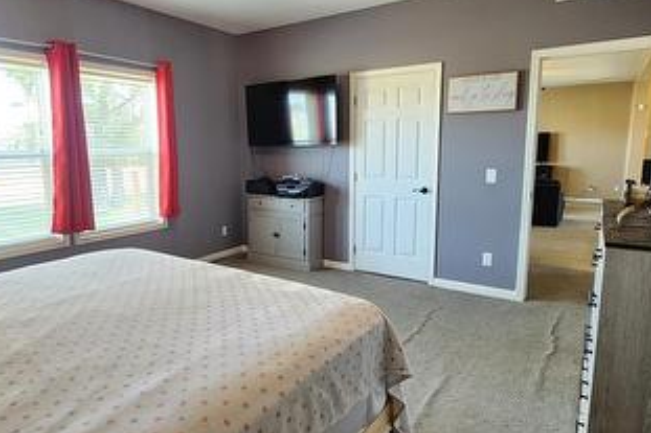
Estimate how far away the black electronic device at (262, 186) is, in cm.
477.3
